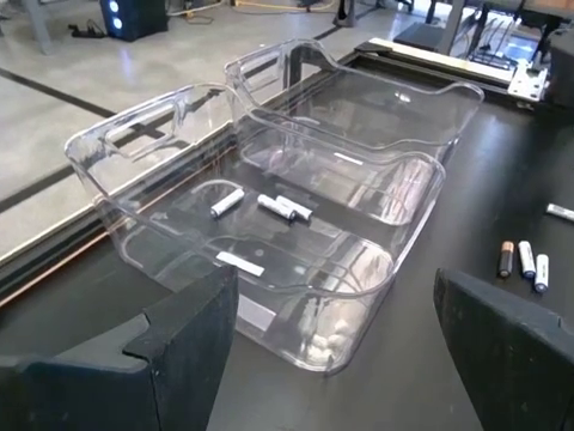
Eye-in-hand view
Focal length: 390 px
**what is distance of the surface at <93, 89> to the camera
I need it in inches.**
100.8 in

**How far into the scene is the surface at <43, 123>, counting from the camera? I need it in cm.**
218.9 cm

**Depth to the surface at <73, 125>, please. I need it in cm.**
219.1 cm

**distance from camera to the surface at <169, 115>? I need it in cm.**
38.1 cm

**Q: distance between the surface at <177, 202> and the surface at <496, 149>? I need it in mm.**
434 mm

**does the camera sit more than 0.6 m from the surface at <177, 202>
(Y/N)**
N

